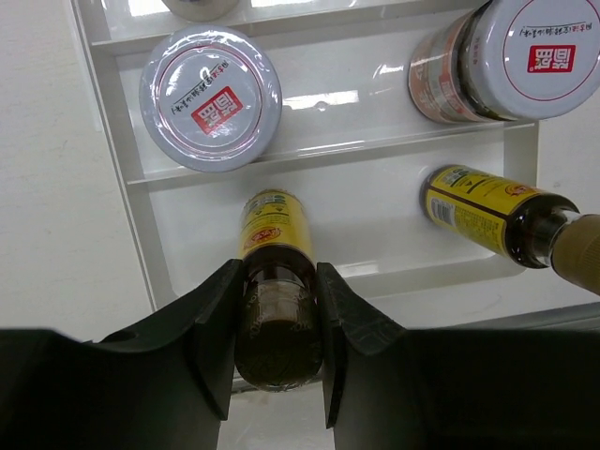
### I need to know which is nearer the camera, the spot at (532, 82) or the spot at (458, 107).
the spot at (532, 82)

### The spot at (532, 82) and the spot at (209, 187): distance in millimeters?
198 millimetres

### The spot at (437, 334) closer than the spot at (336, 335)?
yes

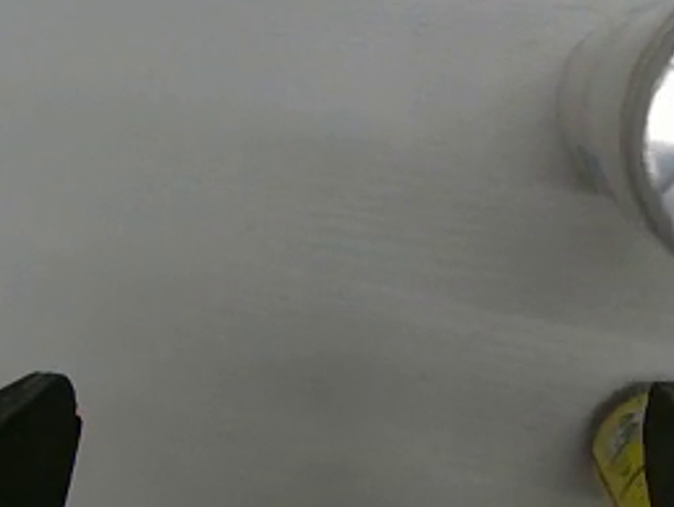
### I need to know which is nearer the camera, the spot at (97, 3) or the spot at (625, 95).
the spot at (625, 95)

### The spot at (463, 469) and the spot at (549, 35): distance in millimeters?
143 millimetres

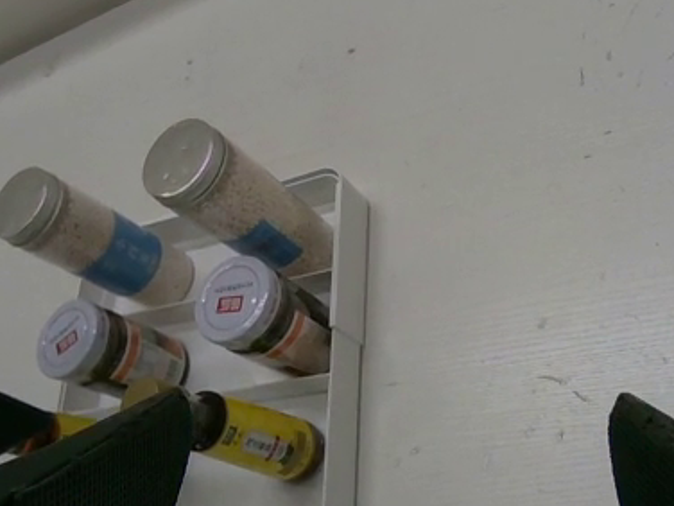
### I need to know which is nearer the camera, the spot at (434, 108) or the spot at (667, 252).
the spot at (667, 252)

### The spot at (58, 237) and the spot at (635, 142): distance in millimeters?
411 millimetres

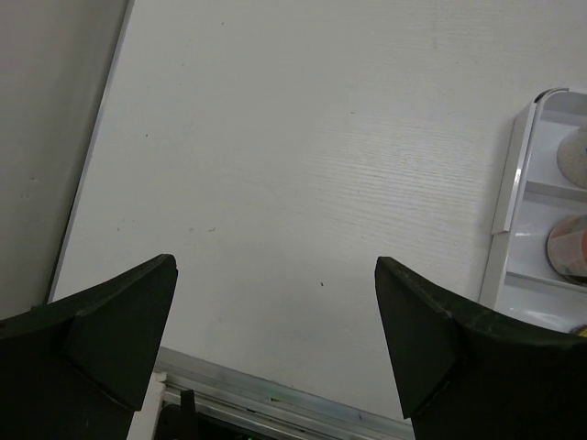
### I need to know which is nearer the camera, the spot at (281, 35) or the spot at (107, 71).
the spot at (281, 35)

### The spot at (82, 336) and the spot at (171, 227): distance in millimeters?
338 millimetres

